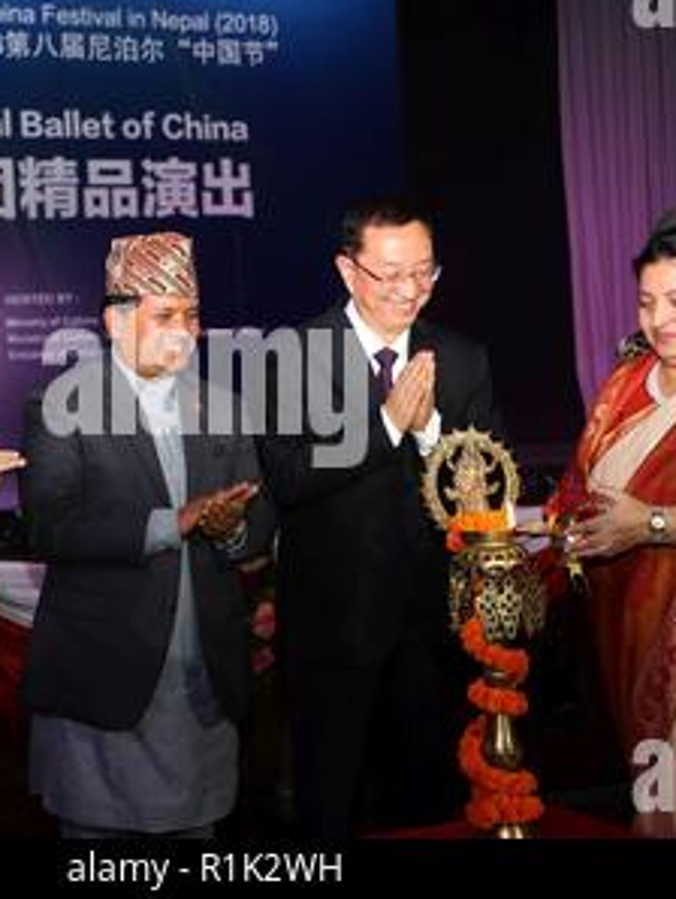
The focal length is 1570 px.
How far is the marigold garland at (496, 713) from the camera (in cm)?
202.1
